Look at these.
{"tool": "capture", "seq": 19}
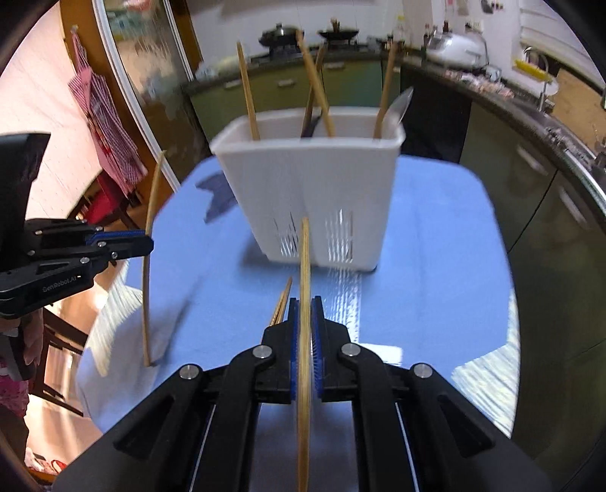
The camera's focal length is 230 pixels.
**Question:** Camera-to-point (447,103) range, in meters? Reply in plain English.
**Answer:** Looks like 0.649 meters.

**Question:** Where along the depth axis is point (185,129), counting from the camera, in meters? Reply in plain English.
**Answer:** Depth: 1.206 meters.

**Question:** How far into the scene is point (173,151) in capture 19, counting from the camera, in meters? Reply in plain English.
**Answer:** Somewhere near 1.079 meters.

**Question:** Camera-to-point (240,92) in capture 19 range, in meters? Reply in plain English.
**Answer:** That's 1.208 meters.

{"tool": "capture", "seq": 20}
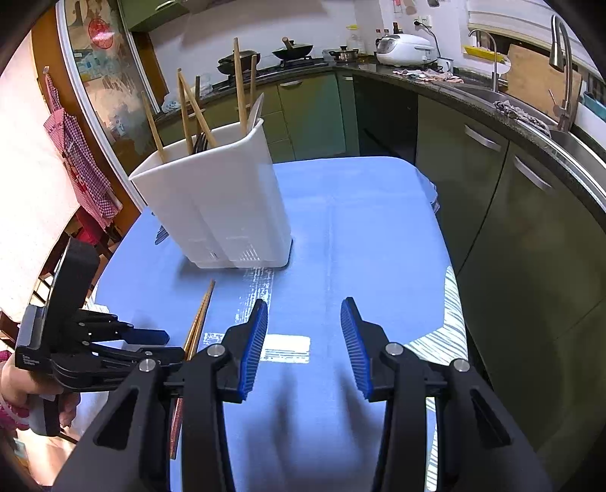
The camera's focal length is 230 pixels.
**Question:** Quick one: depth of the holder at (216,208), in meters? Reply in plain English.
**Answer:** Estimated at 0.205 meters.

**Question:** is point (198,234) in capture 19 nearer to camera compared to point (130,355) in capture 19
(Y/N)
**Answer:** N

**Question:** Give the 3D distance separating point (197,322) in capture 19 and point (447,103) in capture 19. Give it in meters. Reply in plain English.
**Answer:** roughly 1.051 meters

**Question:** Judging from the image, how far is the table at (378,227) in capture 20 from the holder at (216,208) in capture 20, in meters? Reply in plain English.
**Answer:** About 0.197 meters apart.

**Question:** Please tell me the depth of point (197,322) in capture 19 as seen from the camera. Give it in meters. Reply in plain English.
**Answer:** 0.247 meters from the camera.

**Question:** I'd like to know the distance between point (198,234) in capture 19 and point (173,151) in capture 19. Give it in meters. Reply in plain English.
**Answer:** approx 1.067 meters

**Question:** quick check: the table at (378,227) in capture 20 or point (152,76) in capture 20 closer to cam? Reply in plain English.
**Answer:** The table at (378,227) in capture 20 is closer to the camera.

